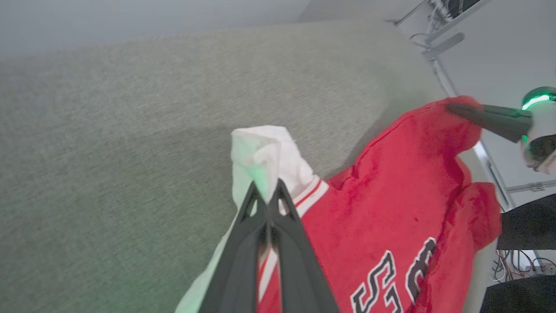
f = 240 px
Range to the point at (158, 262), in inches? 5.8 inches
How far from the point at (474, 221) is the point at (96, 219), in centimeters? 42.0 centimeters
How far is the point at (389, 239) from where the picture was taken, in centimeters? 24.6 centimeters
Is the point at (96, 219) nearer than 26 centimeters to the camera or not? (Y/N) Y
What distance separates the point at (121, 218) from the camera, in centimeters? 14.6 centimeters
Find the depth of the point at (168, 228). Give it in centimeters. 15.7 centimeters
